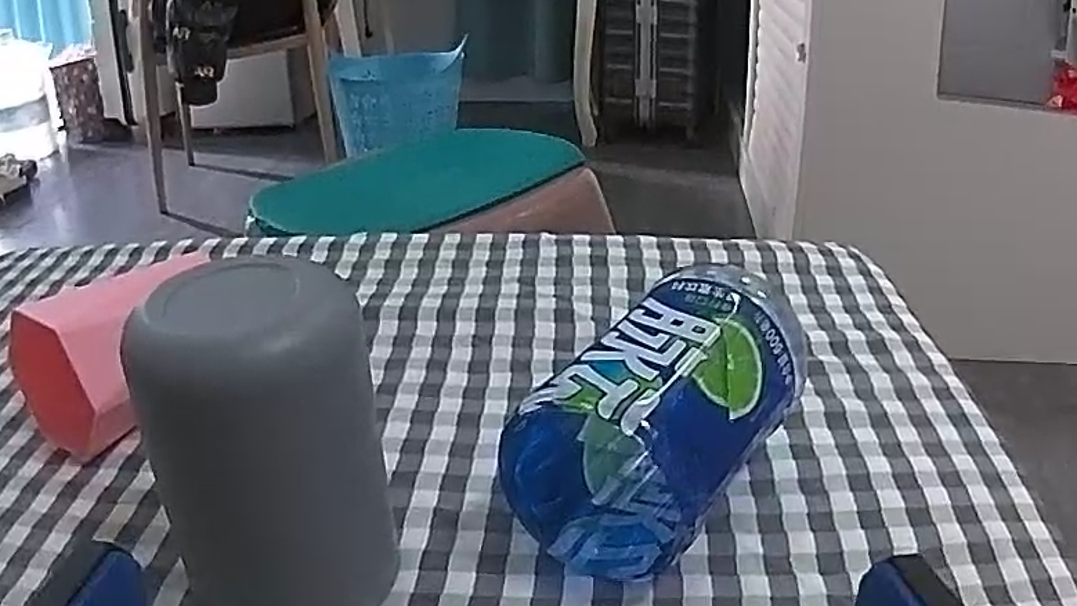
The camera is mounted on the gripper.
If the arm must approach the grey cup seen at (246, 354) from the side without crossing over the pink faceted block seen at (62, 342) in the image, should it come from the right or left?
right
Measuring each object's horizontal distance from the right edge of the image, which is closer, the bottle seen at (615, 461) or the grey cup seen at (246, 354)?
the bottle
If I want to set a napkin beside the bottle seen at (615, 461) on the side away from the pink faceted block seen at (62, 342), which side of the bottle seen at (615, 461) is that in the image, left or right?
right
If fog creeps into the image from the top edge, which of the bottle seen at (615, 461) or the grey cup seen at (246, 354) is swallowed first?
the grey cup
